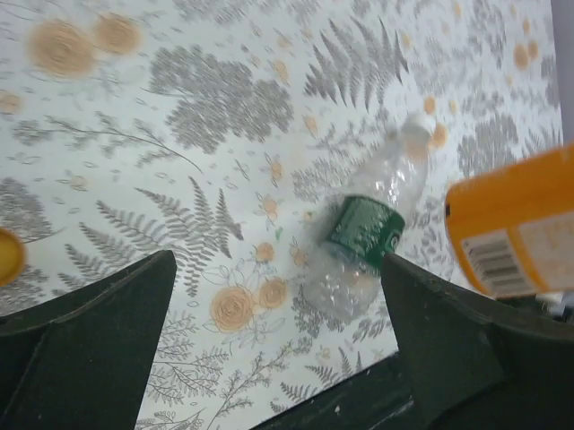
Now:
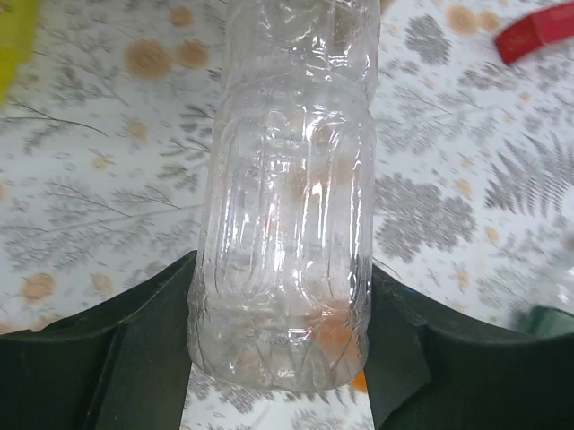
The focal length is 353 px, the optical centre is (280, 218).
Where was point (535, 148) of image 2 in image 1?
[362, 33]
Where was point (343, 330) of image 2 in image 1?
moved
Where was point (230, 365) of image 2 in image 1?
moved
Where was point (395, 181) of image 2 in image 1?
[193, 55]
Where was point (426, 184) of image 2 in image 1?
[233, 63]
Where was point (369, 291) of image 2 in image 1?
moved
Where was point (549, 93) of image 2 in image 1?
out of view
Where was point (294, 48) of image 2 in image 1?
out of view
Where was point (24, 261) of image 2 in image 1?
out of view
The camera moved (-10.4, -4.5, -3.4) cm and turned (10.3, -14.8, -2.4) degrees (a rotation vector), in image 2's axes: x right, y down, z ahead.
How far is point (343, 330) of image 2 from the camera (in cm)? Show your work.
Same point in image 1: it moved, so can't triangulate
Depth by eye ≈ 11.7 cm
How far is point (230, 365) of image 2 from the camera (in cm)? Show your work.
Same point in image 1: it moved, so can't triangulate
Depth by eye ≈ 11.4 cm
